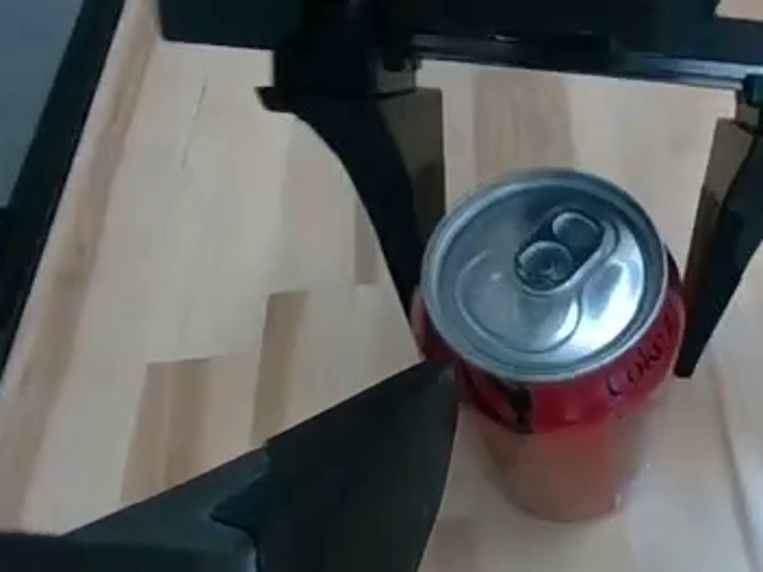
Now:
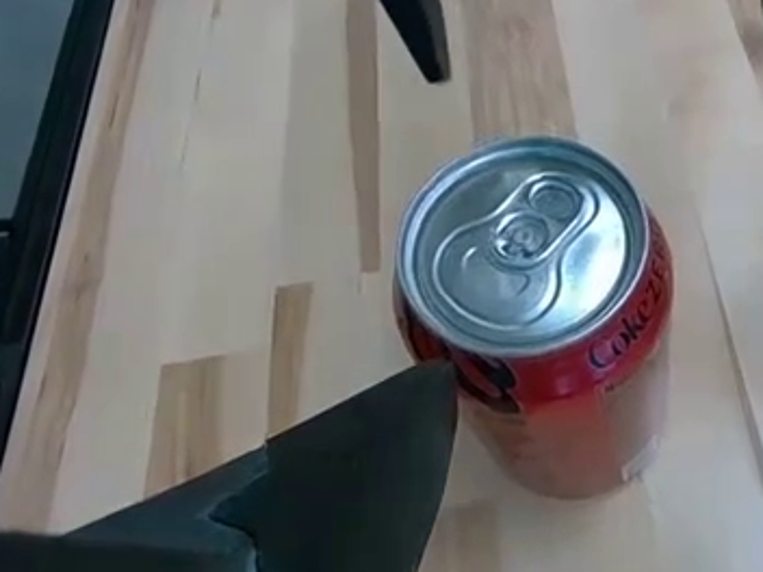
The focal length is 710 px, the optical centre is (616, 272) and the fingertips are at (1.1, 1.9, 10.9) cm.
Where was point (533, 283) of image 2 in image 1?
[554, 311]
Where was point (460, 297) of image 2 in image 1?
[483, 320]
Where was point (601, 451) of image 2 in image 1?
[596, 478]
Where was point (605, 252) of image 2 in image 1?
[625, 285]
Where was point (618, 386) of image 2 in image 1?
[626, 416]
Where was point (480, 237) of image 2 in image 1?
[504, 262]
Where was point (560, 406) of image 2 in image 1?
[569, 431]
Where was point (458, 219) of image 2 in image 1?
[484, 244]
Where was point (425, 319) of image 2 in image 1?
[448, 339]
